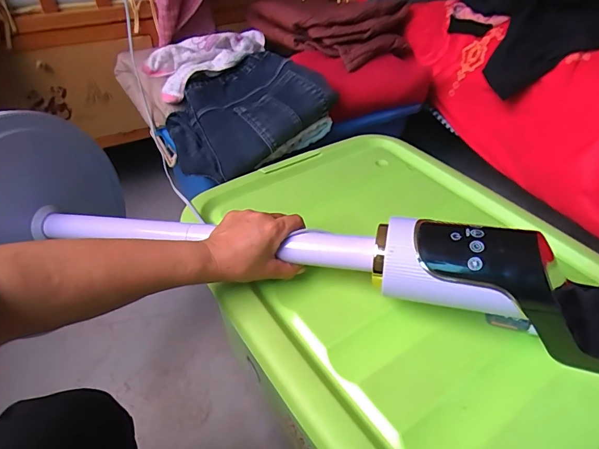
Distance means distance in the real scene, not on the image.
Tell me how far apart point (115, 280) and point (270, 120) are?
417mm

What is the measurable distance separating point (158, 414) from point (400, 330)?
532 millimetres

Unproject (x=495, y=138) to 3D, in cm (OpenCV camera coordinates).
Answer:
(44.5, -19.6, 91.4)

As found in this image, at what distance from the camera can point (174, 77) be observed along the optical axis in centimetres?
75.7

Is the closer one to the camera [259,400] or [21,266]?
[21,266]

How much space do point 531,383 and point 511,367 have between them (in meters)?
0.02

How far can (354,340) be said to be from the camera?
1.444 feet

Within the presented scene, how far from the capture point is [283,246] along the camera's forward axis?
0.46 meters

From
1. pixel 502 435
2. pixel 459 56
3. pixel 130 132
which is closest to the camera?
pixel 502 435

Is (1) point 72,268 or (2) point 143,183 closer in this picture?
(1) point 72,268

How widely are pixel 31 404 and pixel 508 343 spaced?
0.53 m

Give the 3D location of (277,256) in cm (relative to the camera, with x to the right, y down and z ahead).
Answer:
(-2.6, 3.8, 46.2)

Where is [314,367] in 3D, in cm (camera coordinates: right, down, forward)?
(1.5, 14.7, 40.4)

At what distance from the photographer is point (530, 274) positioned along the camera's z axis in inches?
14.77

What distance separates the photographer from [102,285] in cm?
35.1

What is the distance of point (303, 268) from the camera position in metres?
0.48

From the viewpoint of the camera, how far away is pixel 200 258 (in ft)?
1.35

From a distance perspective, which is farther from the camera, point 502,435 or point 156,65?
point 156,65

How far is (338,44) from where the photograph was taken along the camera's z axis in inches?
34.05

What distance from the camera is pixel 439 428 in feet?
1.23

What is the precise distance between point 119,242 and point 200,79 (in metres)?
0.47

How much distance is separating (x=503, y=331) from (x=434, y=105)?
2.148 feet

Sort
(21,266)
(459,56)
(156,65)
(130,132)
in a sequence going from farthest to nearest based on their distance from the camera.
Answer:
(130,132) → (459,56) → (156,65) → (21,266)
